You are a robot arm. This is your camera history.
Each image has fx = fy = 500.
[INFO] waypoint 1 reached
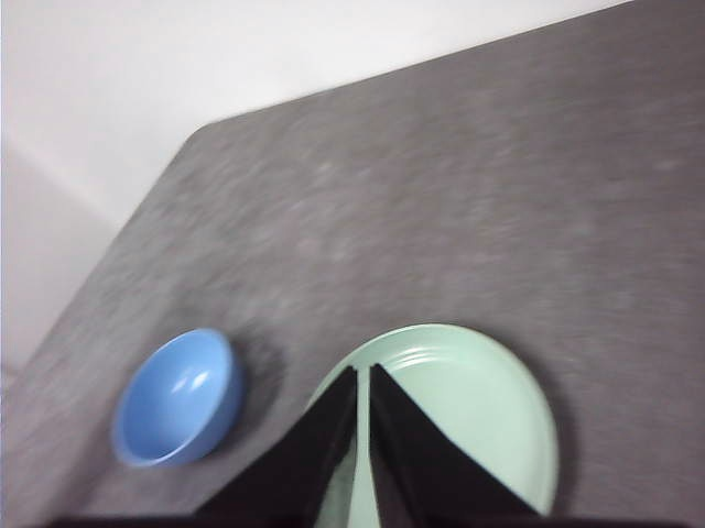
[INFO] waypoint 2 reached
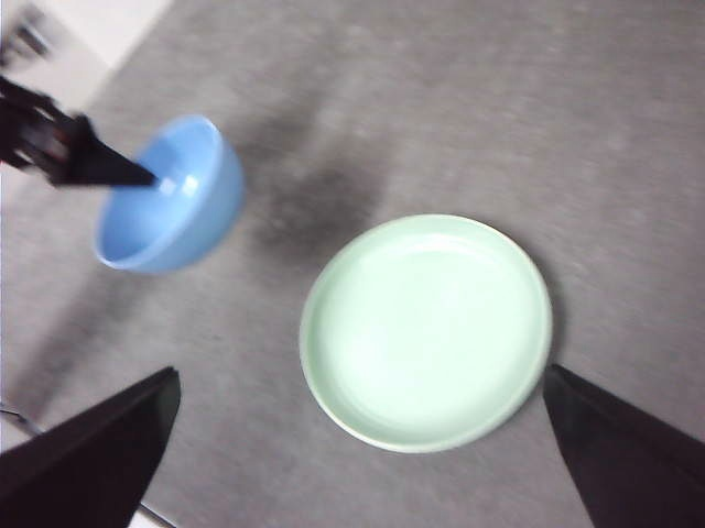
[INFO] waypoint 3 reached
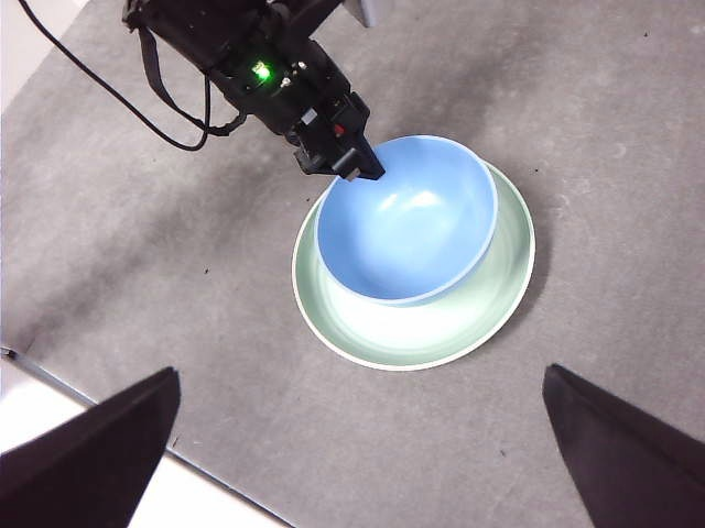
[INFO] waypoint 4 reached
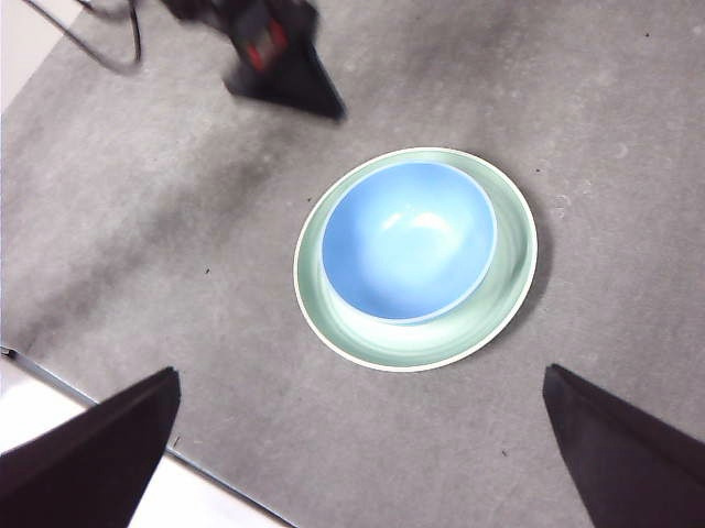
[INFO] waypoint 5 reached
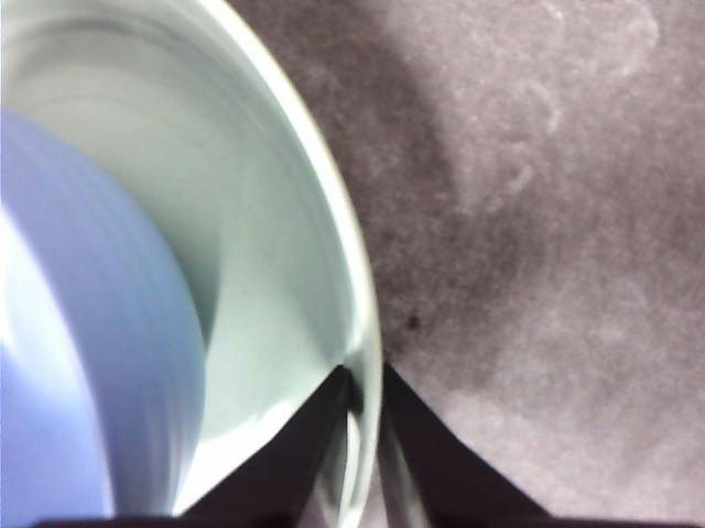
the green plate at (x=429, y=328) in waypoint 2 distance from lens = 411mm
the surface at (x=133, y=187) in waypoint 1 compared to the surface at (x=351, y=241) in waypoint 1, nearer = the surface at (x=351, y=241) in waypoint 1
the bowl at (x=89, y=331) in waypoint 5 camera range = 97mm
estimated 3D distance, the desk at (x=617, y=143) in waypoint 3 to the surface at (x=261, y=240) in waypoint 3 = 325mm
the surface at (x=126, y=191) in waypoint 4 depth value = 572mm
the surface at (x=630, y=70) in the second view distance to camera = 467mm
